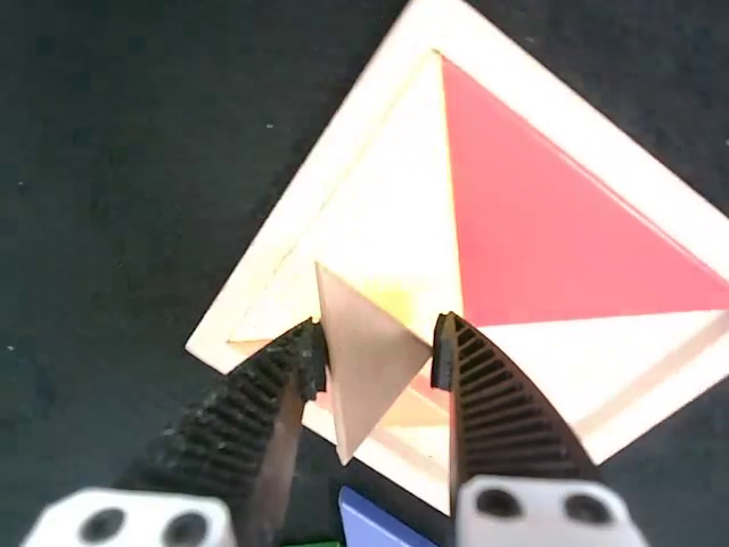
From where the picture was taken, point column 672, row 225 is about 12 cm away.
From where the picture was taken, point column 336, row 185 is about 13 cm away.
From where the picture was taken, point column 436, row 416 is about 16 cm away.
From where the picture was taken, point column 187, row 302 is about 16 cm away.
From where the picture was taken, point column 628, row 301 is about 14 cm away.
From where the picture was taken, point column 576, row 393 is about 16 cm away.
